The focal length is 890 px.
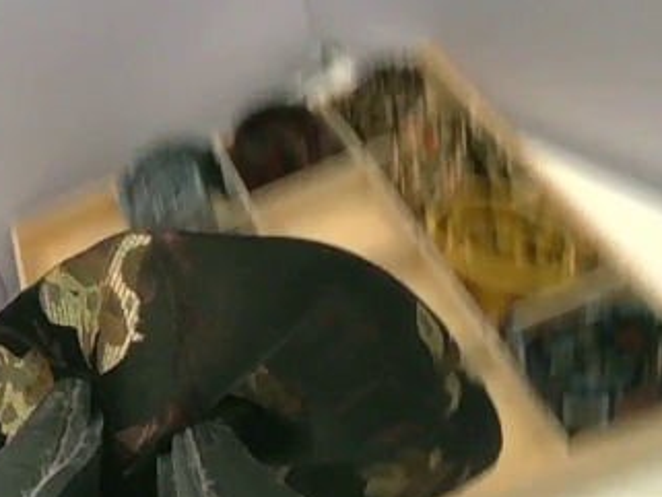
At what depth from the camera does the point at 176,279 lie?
4.94 inches

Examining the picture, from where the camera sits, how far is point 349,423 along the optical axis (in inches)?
5.42

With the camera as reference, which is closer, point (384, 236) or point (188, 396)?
point (188, 396)

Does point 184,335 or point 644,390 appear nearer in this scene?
point 184,335

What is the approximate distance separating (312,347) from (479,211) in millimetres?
604

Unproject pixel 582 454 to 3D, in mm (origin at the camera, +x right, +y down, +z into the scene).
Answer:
(155, 131, 599)

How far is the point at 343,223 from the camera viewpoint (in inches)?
30.45

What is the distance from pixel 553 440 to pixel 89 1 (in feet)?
1.772

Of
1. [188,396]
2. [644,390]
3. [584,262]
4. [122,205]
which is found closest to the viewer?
[188,396]

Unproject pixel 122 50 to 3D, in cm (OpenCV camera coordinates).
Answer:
(-20.2, -19.2, 84.9)

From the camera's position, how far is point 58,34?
2.600ft

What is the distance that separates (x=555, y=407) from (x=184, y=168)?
1.259 feet

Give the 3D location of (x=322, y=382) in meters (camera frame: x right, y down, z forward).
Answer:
(-0.002, 0.020, 0.134)

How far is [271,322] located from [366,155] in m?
0.664

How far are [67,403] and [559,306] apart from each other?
569 mm

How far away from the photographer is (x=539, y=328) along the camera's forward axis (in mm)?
649

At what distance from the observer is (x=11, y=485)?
89 mm

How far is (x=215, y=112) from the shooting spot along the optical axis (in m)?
0.970

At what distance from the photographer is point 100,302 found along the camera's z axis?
126 millimetres

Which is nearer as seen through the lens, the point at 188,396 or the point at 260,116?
the point at 188,396

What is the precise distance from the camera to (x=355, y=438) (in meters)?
0.139

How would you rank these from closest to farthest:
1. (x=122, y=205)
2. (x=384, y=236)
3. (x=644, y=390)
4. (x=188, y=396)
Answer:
(x=188, y=396)
(x=644, y=390)
(x=384, y=236)
(x=122, y=205)
